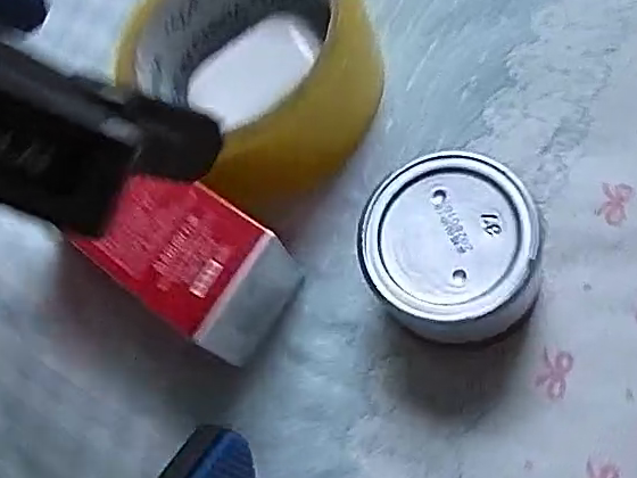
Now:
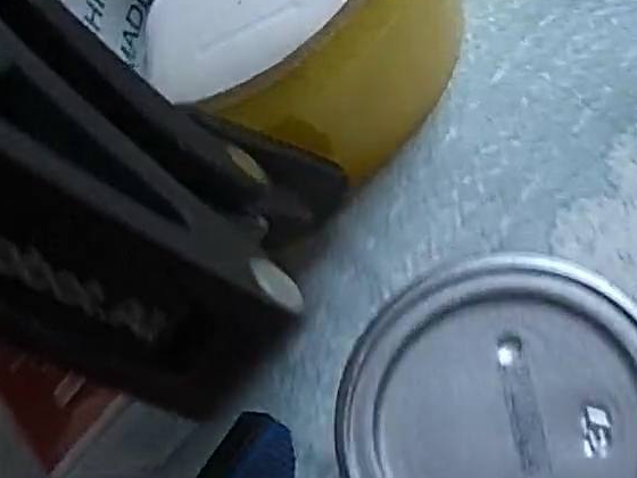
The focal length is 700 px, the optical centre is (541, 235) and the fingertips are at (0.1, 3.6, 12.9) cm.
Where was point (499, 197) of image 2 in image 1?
[424, 149]
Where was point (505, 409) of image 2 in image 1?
[443, 226]
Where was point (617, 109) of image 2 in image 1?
[482, 87]
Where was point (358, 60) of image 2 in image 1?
[330, 87]
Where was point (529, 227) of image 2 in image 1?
[441, 148]
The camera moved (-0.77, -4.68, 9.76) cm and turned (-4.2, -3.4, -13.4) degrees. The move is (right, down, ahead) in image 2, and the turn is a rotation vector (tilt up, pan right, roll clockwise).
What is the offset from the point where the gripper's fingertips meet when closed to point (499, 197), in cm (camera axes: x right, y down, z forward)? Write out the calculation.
In image 1: (424, 149)
Lens distortion: small
With the camera's turn undone = (424, 149) rotated by (4.2, 3.4, 13.4) degrees = (494, 77)
Shift in y = 77 - 197 = -120 px
Pixels from centre = 77 - 235 = -158 px
Depth = (focal length * move down - pixels from centre * move ahead) / shift = (700 * (-4.68) - (-158) * 9.76) / (-120) = (-3276 - (-1542.08)) / (-120) = -1733.92 / (-120) = 14.4 cm
Right of the camera = (x - centre x) * depth / focal length = (499 - 541) * 14.4 / 700 = -0.9 cm
Down from the camera = (y - centre y) * depth / focal length = (197 - 235) * 14.4 / 700 = -0.8 cm
From the fingertips = (right, down, depth) - fingertips = (-0.9, -0.8, 14.4) - (0.1, 3.6, 12.9) = (-1.0, -4.4, 1.5) cm
Between the fingers? no
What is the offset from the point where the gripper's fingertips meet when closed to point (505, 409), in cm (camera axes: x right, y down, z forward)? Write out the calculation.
In image 1: (443, 226)
Lens distortion: small
With the camera's turn undone = (443, 226) rotated by (4.2, 3.4, 13.4) degrees = (495, 158)
Shift in y = 158 - 409 = -251 px
Pixels from centre = 158 - 235 = -77 px
Depth = (focal length * move down - pixels from centre * move ahead) / shift = (700 * (-4.68) - (-77) * 9.76) / (-251) = (-3276 - (-751.52)) / (-251) = -2524.48 / (-251) = 10.1 cm
Right of the camera = (x - centre x) * depth / focal length = (505 - 541) * 10.1 / 700 = -0.5 cm
Down from the camera = (y - centre y) * depth / focal length = (409 - 235) * 10.1 / 700 = 2.5 cm
From the fingertips = (right, down, depth) - fingertips = (-0.5, 2.5, 10.1) - (0.1, 3.6, 12.9) = (-0.6, -1.1, -2.8) cm
Between the fingers? maybe
